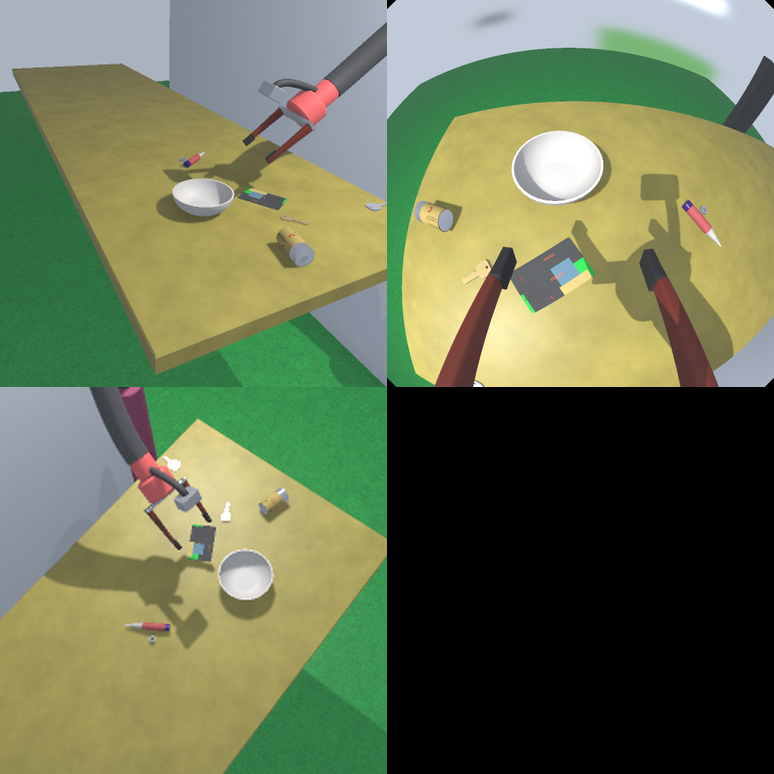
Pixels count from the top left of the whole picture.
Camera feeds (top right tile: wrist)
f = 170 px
Which is farther away in this picture, the card at column 551, row 275 or the bowl at column 557, row 168? the bowl
Which of these two is further from the camera: the nut at column 704, row 209, the battery at column 434, row 216? the nut
I'm wondering how far the card at column 551, row 275 is from the marker at column 700, row 220. No need to be exact. roughly 212 mm
